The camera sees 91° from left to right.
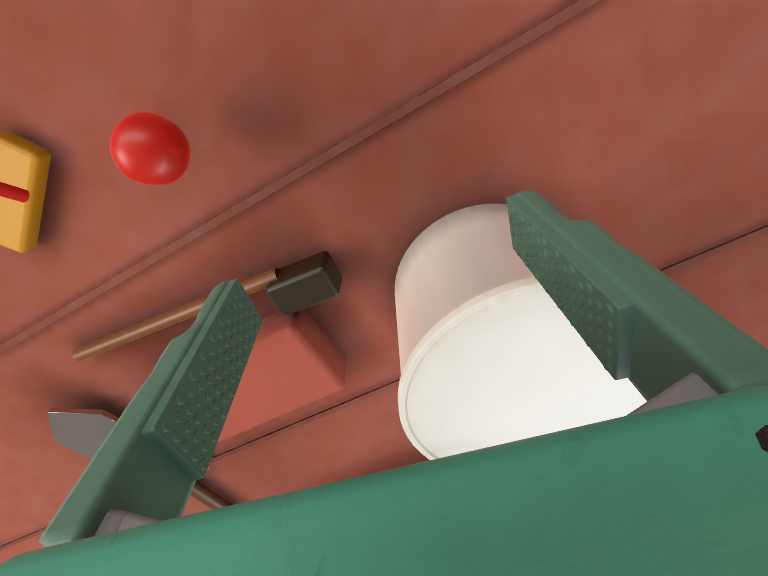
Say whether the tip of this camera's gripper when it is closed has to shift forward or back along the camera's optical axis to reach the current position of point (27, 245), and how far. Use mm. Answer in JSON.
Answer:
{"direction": "forward", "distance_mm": 218}

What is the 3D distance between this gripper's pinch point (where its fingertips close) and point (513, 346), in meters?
0.160

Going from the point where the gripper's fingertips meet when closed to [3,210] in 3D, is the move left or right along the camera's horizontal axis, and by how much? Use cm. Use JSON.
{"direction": "left", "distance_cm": 34.1}

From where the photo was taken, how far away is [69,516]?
0.072 meters

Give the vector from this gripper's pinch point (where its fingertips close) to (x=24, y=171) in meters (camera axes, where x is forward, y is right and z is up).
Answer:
(0.177, -0.306, 0.091)

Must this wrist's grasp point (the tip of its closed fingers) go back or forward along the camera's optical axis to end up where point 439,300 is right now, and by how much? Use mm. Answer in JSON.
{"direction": "forward", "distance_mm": 137}

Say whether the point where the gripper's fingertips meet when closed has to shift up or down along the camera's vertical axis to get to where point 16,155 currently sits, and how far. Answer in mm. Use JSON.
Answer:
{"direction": "up", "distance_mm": 102}

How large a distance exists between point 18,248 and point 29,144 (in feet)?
0.341

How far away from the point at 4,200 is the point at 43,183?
0.034 metres

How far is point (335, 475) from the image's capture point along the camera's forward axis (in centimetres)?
62.9

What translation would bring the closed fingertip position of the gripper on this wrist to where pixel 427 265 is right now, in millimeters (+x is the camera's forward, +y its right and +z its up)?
(190, 42, 11)

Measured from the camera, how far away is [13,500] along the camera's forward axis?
24.39 inches

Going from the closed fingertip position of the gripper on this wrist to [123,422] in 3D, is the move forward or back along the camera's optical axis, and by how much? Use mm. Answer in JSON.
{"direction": "back", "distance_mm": 54}

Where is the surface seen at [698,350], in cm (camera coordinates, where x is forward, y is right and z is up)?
(6.2, 5.2, -1.0)

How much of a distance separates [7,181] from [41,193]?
0.024 meters

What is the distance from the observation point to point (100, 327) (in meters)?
0.442

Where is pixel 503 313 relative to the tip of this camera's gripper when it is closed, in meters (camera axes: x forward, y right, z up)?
(0.103, 0.083, -0.026)

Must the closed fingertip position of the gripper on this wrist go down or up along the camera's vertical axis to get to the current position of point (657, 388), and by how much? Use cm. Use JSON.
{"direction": "down", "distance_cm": 3.0}

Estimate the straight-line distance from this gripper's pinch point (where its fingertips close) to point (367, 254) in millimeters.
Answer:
264

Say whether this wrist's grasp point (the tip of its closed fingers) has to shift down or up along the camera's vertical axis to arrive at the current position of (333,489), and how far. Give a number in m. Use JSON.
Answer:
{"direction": "down", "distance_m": 0.035}
